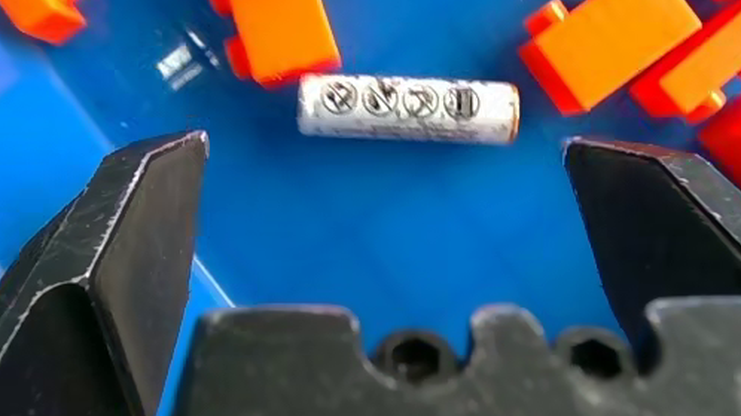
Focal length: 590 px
Question: Horizontally in the image, is the orange brick located at (271, 3) on the left or the right of the battery?
[A] left
[B] right
Answer: A

Question: Which vertical direction in the frame gets the battery over to the orange brick located at (271, 3)?
[A] up
[B] down
Answer: A

